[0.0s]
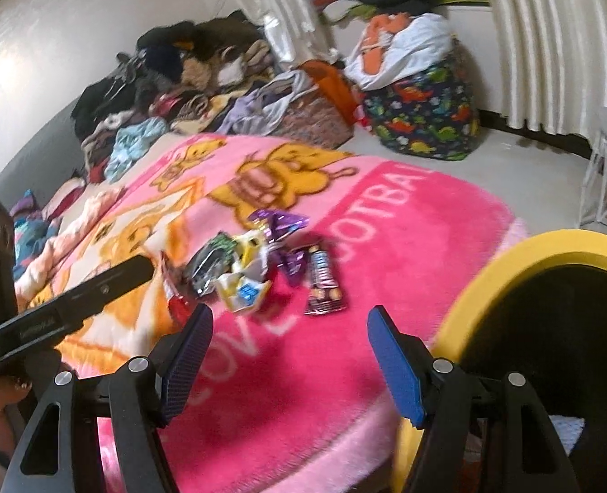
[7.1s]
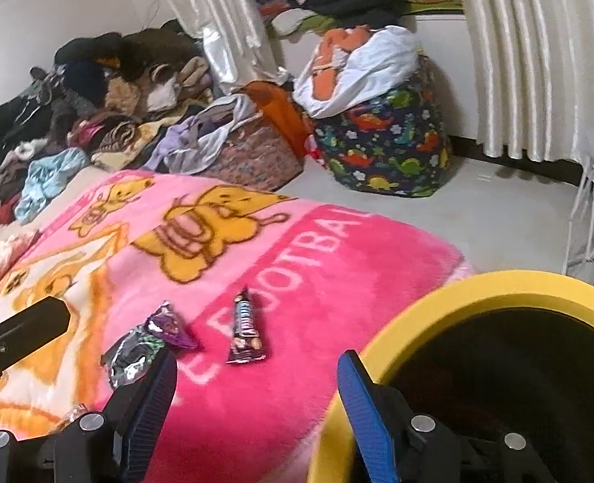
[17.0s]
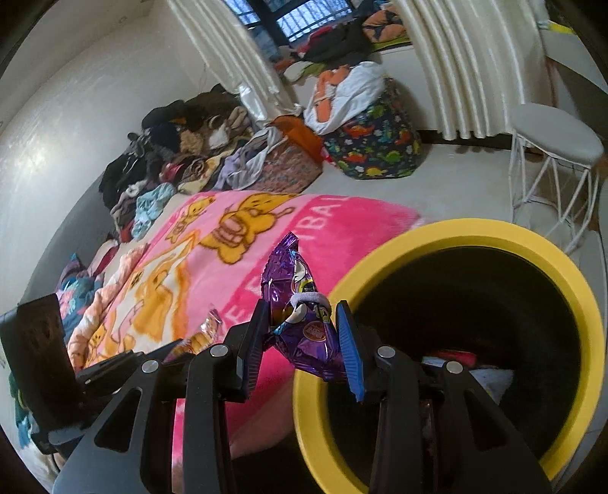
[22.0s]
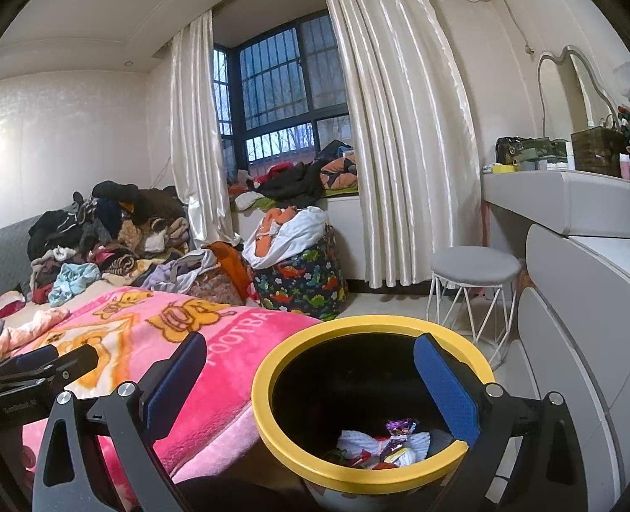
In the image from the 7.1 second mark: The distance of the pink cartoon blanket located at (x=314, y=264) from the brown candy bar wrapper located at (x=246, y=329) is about 9.8 cm.
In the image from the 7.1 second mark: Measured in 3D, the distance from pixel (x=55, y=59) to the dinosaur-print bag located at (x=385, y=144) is 175.8 cm.
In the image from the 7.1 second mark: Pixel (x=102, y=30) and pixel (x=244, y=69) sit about 137.5 cm from each other.
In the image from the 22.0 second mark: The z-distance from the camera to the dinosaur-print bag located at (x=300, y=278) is 131.9 cm.
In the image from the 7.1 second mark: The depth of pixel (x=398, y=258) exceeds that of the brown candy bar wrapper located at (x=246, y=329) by 4.5 cm.
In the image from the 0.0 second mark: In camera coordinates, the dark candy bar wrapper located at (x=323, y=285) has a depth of 22.4 cm.
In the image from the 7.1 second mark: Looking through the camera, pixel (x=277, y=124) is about 156.3 cm away.
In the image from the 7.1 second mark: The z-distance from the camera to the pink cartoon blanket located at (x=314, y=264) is 32.6 cm.
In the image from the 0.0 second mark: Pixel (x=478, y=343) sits 14.3 cm from the camera.
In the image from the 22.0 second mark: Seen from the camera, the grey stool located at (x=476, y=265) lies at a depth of 74.5 cm.
